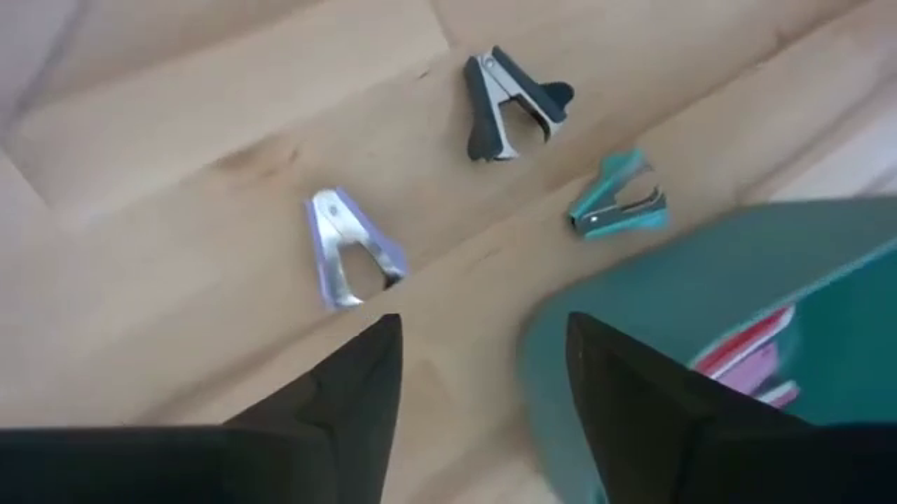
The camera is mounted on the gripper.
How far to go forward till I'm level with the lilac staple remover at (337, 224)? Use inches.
about 4.2 in
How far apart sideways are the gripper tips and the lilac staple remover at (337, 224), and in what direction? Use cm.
6.2 cm left
